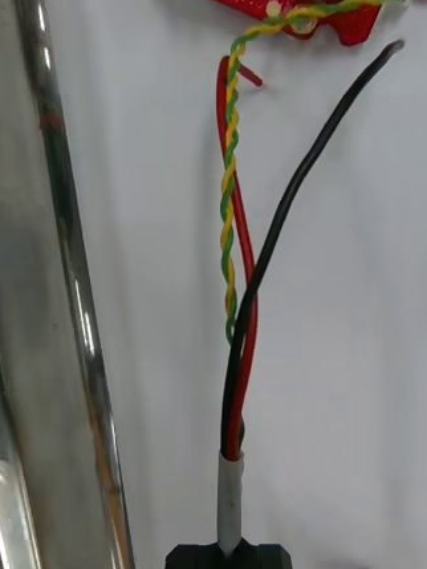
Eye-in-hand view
the depth at the point at 364,13?
1. 117 millimetres
2. 54 millimetres
3. 25 millimetres
4. 11 millimetres
Answer: 1
Estimate the distance that separates the point at 399,80 and the point at 356,29.
Answer: 15 millimetres
What's the straight distance from the point at 161,216 over to the point at 120,376?
1. 13 millimetres
2. 46 millimetres
3. 25 millimetres
4. 7 millimetres
Answer: 2
does the point at 120,376 exceed 300 millimetres in distance from the camera
1. No
2. Yes
Answer: 1
In this picture, how far from the camera is the point at 356,29?
1. 185 millimetres
2. 75 millimetres
3. 118 millimetres
4. 48 millimetres
Answer: 3
What depth would a depth sensor at the camera report for the point at 399,80?
1. 85 millimetres
2. 122 millimetres
3. 59 millimetres
Answer: 2
